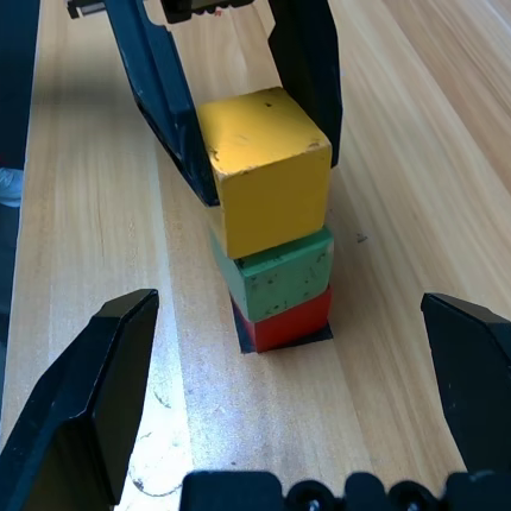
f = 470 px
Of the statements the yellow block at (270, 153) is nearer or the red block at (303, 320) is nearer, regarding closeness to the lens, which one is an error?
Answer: The red block is nearer.
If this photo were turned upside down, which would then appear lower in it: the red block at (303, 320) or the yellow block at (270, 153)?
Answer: The yellow block.
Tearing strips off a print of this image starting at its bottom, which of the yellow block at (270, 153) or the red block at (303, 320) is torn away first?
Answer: The red block.
